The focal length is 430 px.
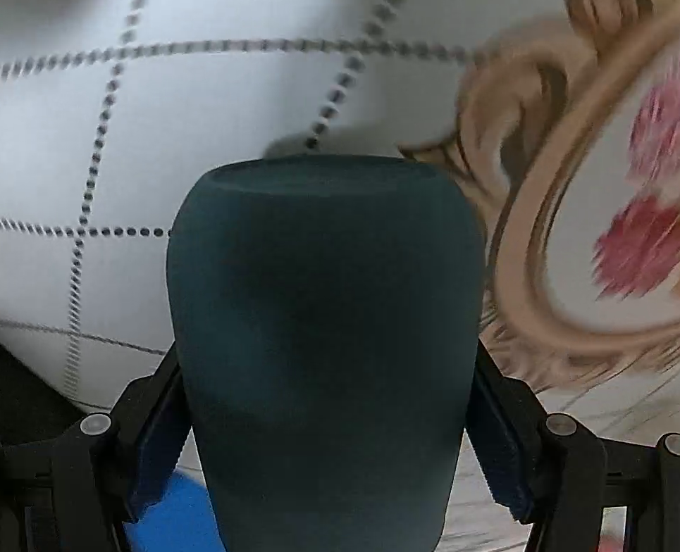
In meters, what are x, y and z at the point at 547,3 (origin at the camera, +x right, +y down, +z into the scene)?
(0.060, -0.075, 0.094)

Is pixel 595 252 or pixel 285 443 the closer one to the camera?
pixel 285 443

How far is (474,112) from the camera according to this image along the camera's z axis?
0.118 meters

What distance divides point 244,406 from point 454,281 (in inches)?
1.92

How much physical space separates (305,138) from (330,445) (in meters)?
0.087

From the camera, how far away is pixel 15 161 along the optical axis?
127mm

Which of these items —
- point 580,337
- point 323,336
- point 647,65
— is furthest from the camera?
point 580,337

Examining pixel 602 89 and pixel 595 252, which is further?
pixel 595 252

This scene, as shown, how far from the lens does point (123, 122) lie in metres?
0.120

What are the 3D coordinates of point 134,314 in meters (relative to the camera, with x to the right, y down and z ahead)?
(-0.091, 0.019, 0.179)

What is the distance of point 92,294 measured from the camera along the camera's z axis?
6.76 inches

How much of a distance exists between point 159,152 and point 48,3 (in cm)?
6.4

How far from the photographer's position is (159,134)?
12.3 centimetres

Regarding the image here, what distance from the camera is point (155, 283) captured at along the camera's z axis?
166mm

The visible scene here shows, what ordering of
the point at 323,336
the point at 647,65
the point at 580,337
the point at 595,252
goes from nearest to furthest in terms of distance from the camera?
the point at 323,336 → the point at 647,65 → the point at 595,252 → the point at 580,337

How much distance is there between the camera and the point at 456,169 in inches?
5.16

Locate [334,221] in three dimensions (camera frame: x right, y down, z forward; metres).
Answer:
(-0.001, -0.009, 0.073)

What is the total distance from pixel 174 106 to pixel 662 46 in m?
0.160

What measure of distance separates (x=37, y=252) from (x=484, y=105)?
0.606 ft

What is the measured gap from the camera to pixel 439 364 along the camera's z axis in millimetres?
86

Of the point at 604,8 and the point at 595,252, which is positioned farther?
the point at 595,252

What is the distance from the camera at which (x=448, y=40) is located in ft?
0.342

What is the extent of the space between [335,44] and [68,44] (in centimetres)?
8.4
